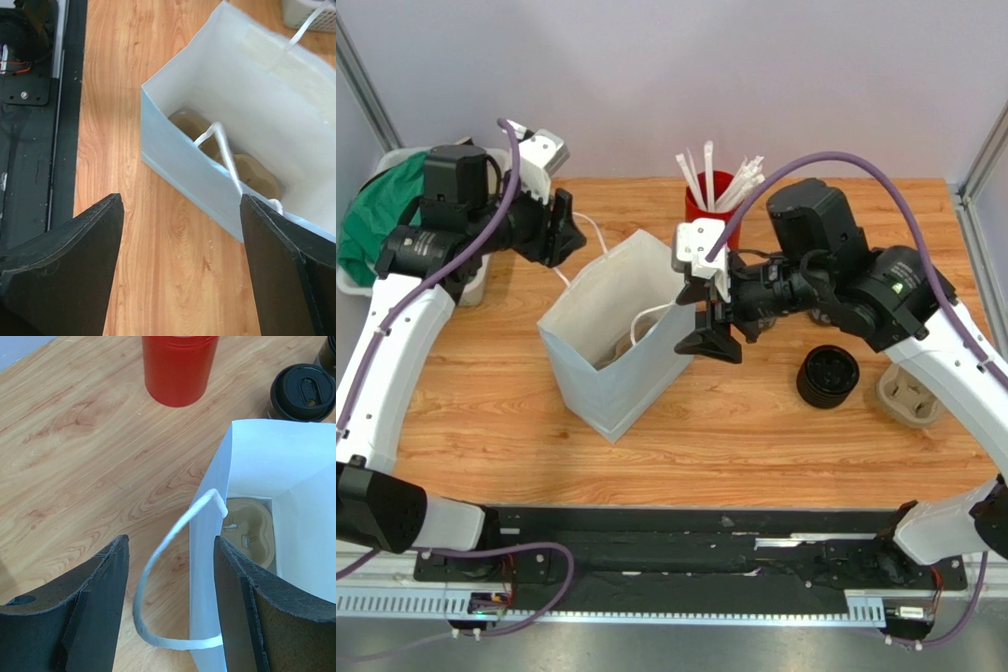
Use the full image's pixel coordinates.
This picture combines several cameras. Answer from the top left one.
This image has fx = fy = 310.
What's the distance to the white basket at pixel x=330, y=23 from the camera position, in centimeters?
I'd say 55.4 cm.
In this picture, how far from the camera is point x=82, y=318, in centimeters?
It's roughly 9.3 cm from the lens.
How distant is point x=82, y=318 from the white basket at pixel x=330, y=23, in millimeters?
Roughly 643 mm.
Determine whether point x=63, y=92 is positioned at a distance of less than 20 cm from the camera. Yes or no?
No
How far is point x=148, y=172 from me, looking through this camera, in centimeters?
I'd estimate 50.5 cm.
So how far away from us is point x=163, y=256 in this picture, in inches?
Around 18.9 in.
